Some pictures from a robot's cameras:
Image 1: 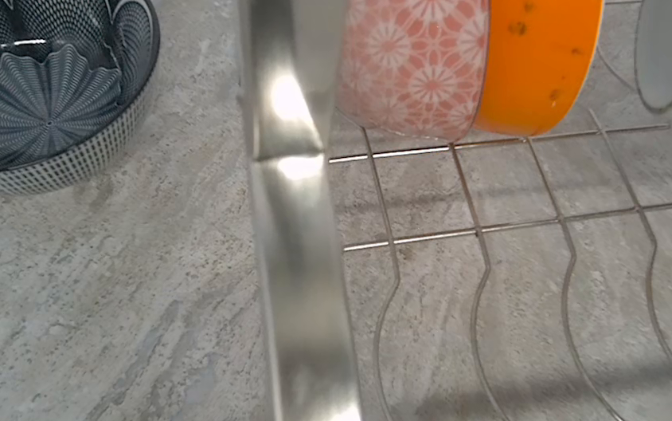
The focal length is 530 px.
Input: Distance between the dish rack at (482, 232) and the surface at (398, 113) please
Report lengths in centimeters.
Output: about 10.9 cm
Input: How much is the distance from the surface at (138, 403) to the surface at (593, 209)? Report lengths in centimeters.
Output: about 22.7 cm
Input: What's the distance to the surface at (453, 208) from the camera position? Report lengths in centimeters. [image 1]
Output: about 26.3 cm
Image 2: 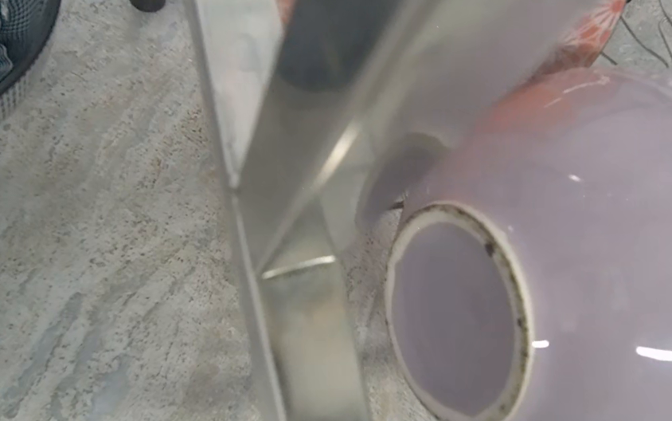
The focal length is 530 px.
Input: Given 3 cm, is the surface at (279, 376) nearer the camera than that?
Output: no
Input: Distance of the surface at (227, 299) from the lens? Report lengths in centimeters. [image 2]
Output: about 21.6 cm
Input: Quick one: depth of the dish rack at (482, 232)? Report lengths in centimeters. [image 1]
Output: about 25.7 cm
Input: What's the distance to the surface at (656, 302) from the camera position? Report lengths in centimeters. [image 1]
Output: about 24.7 cm
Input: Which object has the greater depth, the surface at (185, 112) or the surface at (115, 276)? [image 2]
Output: the surface at (185, 112)
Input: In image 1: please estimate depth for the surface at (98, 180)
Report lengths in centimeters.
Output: about 25.5 cm
